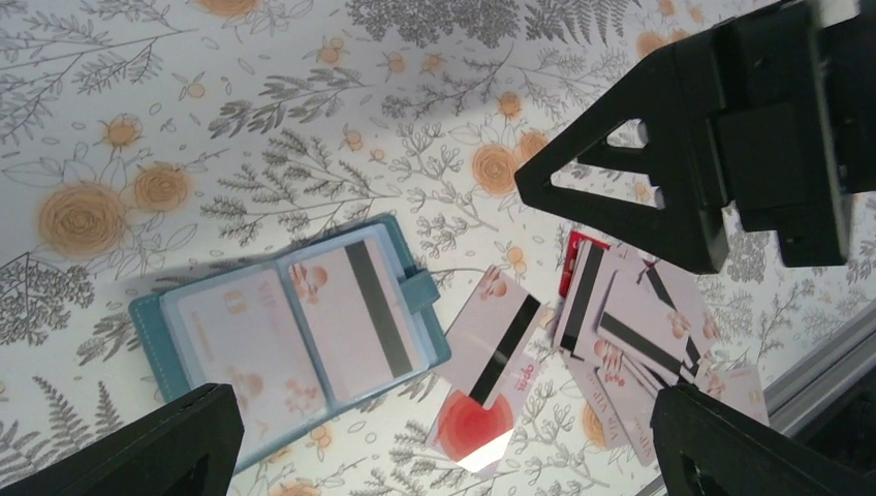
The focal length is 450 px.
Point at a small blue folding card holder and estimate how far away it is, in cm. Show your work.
Position in the image: (308, 328)
Opposite edges: (162, 394), (436, 287)
Apparent size = sqrt((436 - 162)^2 + (394 - 287)^2) = 294 px
Actual size: about 15.9 cm
Distance from the camera = focal length * actual size / apparent size = 450 * 15.9 / 294 = 24.3 cm
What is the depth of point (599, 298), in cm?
34.3
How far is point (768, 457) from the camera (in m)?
0.062
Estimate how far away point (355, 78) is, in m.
0.310
